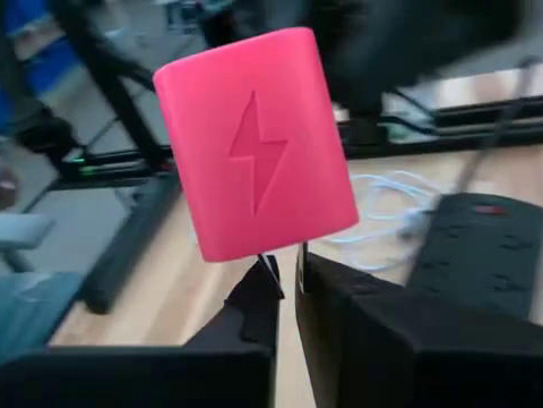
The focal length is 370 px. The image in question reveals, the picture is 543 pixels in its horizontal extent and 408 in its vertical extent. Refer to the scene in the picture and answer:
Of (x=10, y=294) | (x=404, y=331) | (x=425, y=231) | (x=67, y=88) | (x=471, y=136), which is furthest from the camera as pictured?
(x=67, y=88)

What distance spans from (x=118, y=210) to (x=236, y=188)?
6.787 feet

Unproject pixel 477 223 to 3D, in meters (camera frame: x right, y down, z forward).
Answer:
(0.191, 0.018, 0.358)

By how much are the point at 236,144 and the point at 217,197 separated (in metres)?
0.013

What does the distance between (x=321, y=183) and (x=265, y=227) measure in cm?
1.6

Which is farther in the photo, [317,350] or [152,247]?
[152,247]

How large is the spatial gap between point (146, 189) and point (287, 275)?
0.961ft

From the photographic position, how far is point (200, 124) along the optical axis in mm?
81

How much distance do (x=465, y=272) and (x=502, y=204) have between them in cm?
8.9

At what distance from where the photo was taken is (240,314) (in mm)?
68

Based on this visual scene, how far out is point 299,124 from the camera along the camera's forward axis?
8.1cm

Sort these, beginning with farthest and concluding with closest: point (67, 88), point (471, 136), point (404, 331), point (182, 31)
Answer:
1. point (67, 88)
2. point (182, 31)
3. point (471, 136)
4. point (404, 331)

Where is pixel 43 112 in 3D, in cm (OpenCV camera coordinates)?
(-44.1, -17.6, 67.7)

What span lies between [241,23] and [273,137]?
15.8 cm

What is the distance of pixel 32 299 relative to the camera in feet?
2.202

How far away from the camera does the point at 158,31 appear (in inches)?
142.83

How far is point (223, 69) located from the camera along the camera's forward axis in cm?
7.9

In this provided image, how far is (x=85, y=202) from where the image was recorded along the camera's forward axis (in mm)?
2144

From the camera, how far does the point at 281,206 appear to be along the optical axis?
0.272ft

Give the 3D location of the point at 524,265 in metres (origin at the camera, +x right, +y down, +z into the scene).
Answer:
(0.207, 0.051, 0.318)

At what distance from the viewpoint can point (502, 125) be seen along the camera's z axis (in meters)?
0.474

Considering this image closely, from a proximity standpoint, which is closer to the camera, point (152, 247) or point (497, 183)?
point (497, 183)

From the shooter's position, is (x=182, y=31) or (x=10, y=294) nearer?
(x=10, y=294)
